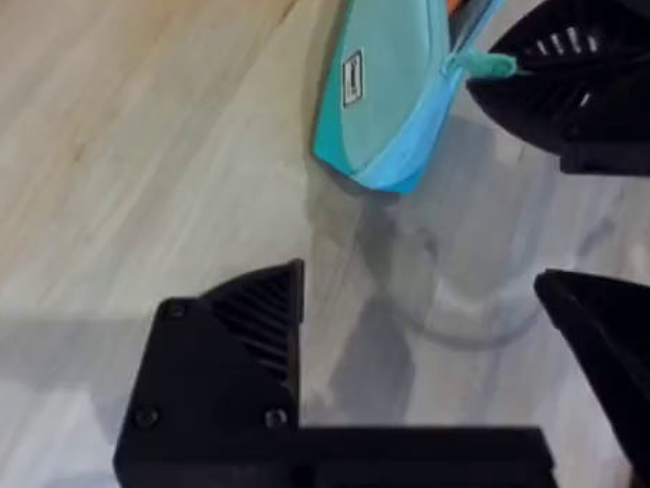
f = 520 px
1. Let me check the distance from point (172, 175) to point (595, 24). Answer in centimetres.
About 22.6 centimeters
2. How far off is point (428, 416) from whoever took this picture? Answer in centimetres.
About 33.7 centimeters
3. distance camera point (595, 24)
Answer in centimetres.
About 22.9 centimeters
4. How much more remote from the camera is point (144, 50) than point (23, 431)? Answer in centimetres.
About 7.5 centimeters
